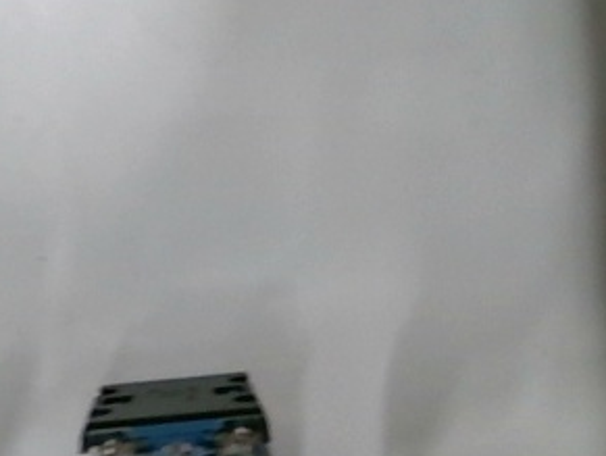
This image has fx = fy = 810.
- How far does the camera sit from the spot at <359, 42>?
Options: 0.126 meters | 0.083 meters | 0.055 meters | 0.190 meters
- 0.190 meters
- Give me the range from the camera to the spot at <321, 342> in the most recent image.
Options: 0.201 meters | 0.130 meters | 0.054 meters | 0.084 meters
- 0.201 meters
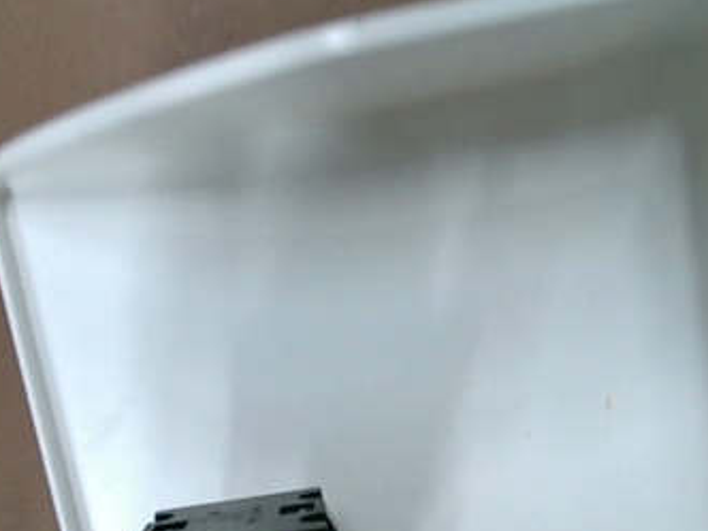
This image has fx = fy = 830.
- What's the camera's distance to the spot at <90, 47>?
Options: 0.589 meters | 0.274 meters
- 0.274 meters
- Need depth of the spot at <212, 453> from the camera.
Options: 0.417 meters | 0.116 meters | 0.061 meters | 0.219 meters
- 0.219 meters
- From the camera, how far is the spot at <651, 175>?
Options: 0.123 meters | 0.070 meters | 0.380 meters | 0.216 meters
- 0.216 meters
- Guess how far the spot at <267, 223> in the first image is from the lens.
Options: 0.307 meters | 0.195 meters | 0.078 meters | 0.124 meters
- 0.195 meters
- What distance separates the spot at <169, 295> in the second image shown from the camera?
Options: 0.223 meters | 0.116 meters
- 0.223 meters
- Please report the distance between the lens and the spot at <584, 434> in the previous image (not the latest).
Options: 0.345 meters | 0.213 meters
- 0.213 meters
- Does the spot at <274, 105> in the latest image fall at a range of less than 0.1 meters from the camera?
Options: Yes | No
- No
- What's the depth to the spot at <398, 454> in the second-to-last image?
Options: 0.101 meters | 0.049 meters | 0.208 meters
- 0.208 meters
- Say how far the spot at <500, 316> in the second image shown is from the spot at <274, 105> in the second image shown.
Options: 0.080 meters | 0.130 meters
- 0.080 meters
